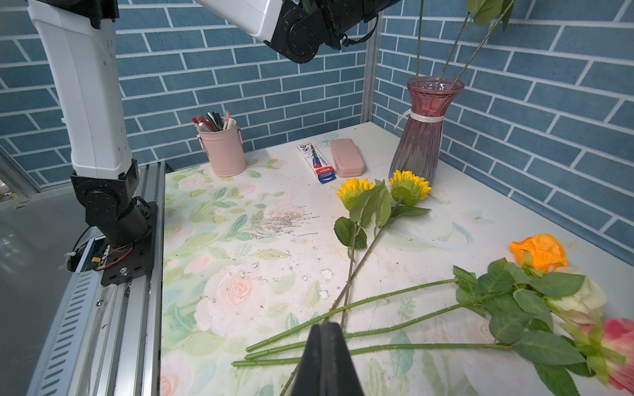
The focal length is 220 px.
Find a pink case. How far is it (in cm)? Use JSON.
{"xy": [348, 162], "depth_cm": 58.1}
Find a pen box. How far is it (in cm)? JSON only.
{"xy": [318, 162], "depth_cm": 60.7}
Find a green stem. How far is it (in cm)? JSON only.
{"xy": [269, 362], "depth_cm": 28.2}
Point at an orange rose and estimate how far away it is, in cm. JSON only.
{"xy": [546, 252], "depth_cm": 33.9}
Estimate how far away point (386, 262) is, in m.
0.39
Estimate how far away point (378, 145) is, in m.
0.71
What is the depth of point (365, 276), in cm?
37.3
